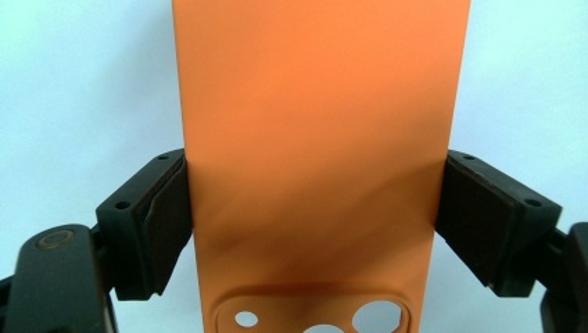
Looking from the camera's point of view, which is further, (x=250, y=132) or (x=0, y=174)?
(x=0, y=174)

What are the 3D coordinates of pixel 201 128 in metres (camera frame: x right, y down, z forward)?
(-0.024, -0.010, 0.078)

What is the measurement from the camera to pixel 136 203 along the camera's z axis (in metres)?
0.062

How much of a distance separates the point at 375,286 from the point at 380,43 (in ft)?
0.224

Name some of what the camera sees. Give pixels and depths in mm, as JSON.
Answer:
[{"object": "orange phone case", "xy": [319, 139], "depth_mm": 79}]

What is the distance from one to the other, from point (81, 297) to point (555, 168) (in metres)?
0.206

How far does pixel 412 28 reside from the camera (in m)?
0.071

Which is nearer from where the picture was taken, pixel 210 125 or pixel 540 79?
pixel 210 125

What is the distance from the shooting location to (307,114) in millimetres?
77

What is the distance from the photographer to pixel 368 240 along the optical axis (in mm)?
87

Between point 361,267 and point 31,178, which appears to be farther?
point 31,178

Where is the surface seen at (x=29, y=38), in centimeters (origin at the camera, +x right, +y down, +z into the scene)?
(-12.1, -5.9, 13.7)

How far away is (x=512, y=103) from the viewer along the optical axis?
0.150 m

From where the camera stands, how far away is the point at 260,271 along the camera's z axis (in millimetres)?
89

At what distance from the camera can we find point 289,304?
9.0 centimetres

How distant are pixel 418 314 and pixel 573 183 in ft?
0.444

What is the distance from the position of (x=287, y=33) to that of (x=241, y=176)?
0.124 ft

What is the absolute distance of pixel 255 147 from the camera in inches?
3.12
